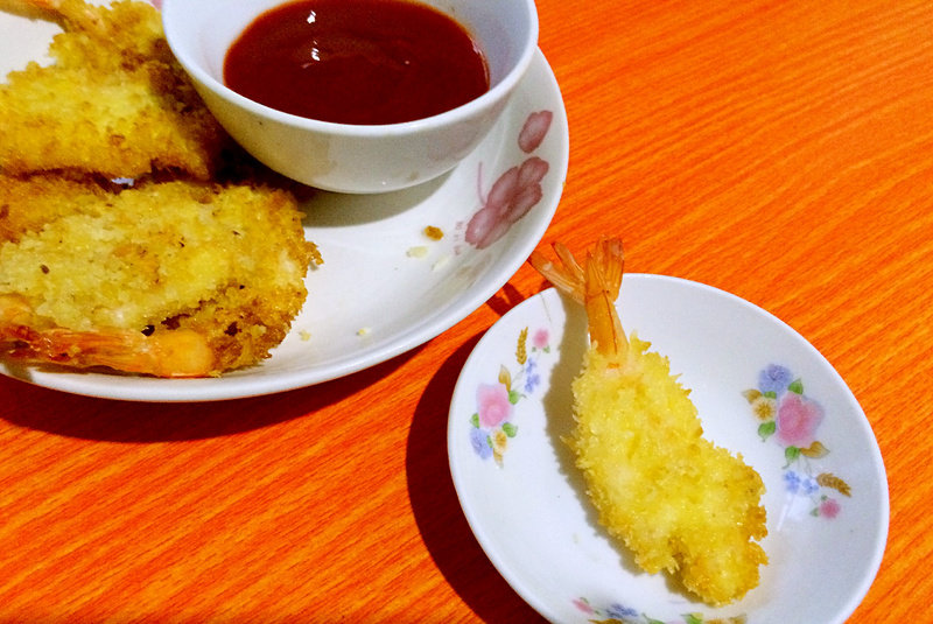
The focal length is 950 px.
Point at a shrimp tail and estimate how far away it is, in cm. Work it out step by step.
Position in the image: (123, 351)
Edge pixels: (22, 339), (214, 358)
Size in the image = sqrt((214 - 22)^2 + (358 - 339)^2) = 193 px
Actual size: about 4.5 cm
Depth = focal length * actual size / size in the image = 950 * 4.5 / 193 = 22.2 cm
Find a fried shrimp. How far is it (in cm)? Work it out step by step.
Position in the image: (653, 449)
Edge pixels: (555, 246), (727, 600)
Size in the image = sqrt((727 - 555)^2 + (600 - 246)^2) = 394 px
Actual size: about 10.3 cm
Depth = focal length * actual size / size in the image = 950 * 10.3 / 394 = 24.8 cm
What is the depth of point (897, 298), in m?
0.303
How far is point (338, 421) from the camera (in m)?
0.258
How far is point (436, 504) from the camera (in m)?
0.246
